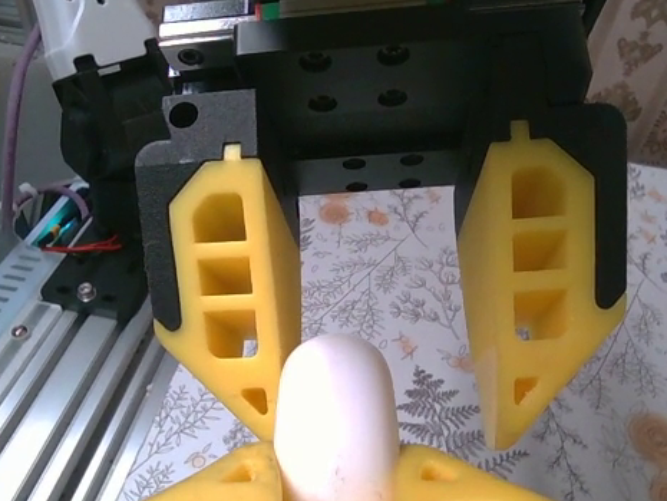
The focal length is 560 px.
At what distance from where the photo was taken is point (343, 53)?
0.12 meters

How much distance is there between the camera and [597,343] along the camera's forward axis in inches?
4.25

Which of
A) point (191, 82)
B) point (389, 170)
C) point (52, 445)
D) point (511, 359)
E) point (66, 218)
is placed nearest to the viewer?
point (511, 359)

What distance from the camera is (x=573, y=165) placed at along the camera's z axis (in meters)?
0.11

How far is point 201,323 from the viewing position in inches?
4.45

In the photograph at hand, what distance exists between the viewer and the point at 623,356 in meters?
0.41

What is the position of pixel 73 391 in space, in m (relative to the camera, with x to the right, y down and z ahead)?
(-0.167, 0.091, 0.356)

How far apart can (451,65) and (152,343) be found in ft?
1.10

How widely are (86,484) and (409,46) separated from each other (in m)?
0.31

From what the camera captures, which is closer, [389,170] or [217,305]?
[217,305]

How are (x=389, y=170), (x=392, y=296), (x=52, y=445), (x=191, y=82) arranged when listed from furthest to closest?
(x=392, y=296) > (x=52, y=445) > (x=389, y=170) > (x=191, y=82)

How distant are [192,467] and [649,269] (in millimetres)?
410

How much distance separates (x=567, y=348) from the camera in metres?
0.11

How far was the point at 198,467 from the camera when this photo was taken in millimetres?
324

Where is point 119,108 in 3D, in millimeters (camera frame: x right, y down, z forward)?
(-139, -92, 364)

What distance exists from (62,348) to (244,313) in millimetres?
319

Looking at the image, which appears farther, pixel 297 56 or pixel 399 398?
pixel 399 398

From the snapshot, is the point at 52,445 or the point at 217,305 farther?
the point at 52,445

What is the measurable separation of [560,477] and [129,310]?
30.8 centimetres

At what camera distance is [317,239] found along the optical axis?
1.581 feet

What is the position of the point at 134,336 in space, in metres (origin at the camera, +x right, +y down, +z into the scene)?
(-0.141, 0.061, 0.393)

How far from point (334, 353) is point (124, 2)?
1.130 ft

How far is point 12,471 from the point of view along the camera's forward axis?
314 millimetres
